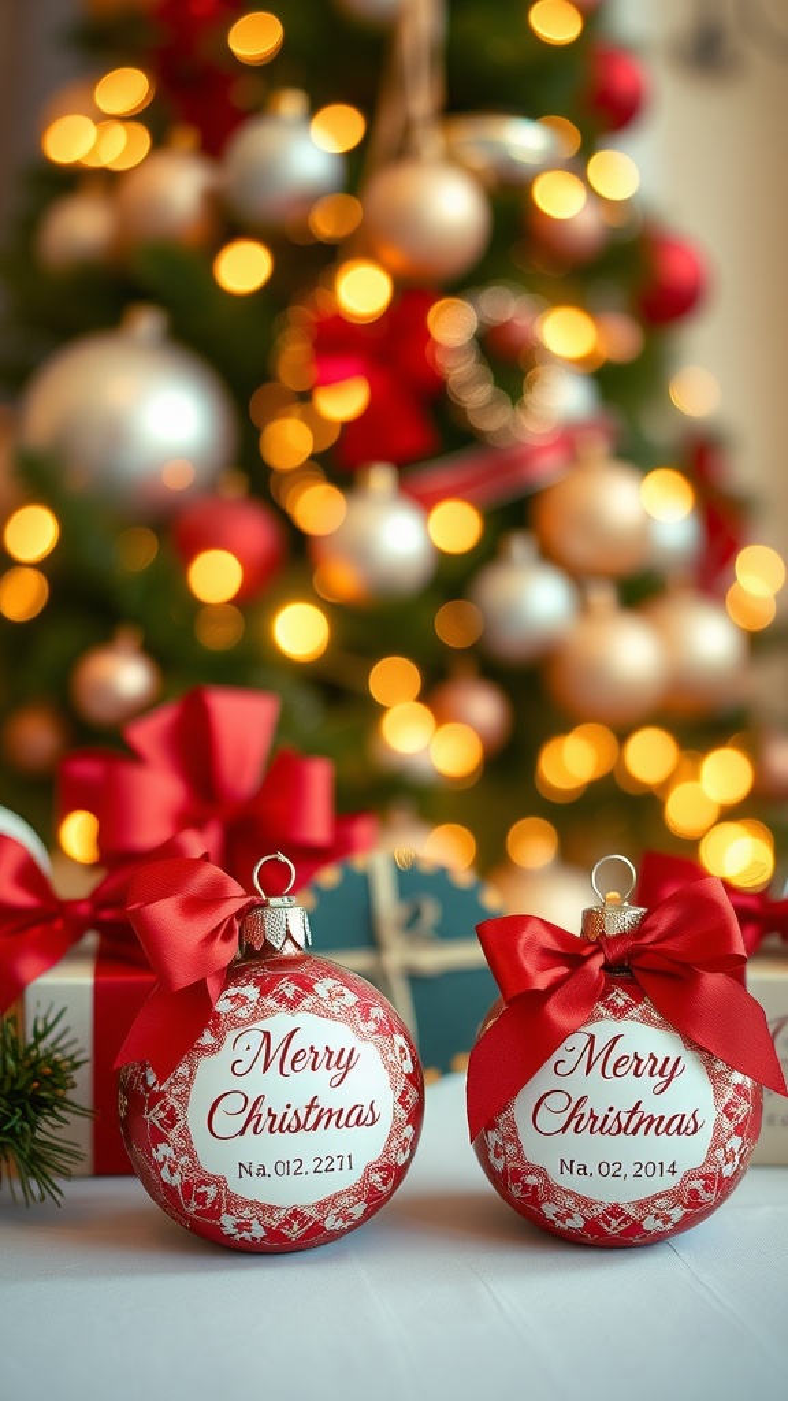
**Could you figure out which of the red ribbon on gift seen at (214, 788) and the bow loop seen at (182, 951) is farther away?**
The red ribbon on gift is further.

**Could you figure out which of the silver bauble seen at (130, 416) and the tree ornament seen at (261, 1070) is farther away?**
The silver bauble is further.

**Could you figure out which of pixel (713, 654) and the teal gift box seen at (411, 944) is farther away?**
Pixel (713, 654) is further.

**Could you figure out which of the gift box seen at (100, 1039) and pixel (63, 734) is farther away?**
Pixel (63, 734) is further.

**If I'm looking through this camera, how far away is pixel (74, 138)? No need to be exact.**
Its depth is about 97 centimetres.

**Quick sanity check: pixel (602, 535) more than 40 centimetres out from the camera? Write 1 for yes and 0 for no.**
1

